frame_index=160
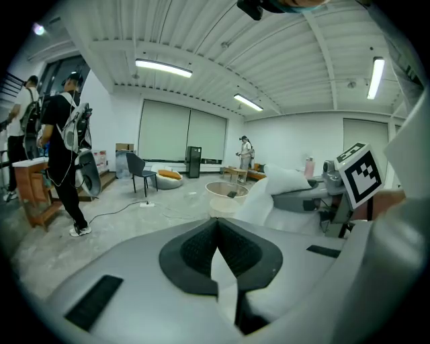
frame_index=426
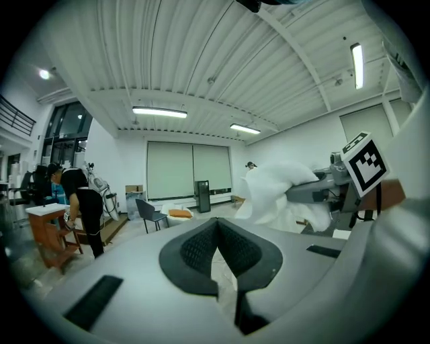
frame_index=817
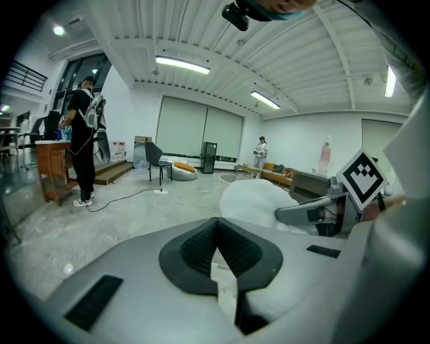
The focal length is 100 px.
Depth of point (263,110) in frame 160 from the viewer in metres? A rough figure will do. 3.8 meters.
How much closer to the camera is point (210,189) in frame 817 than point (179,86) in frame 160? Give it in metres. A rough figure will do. 0.6 meters.
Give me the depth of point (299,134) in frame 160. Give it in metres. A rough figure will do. 2.9 meters.
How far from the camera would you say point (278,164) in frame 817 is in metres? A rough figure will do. 3.9 meters.
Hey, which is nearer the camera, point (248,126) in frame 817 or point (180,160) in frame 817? Point (180,160) in frame 817.
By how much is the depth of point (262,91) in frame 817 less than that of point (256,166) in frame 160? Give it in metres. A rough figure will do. 1.6 meters.
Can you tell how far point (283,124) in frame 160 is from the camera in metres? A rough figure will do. 3.3 meters.
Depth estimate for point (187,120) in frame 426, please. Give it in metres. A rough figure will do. 3.0 meters.
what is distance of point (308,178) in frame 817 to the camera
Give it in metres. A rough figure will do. 0.3 meters.
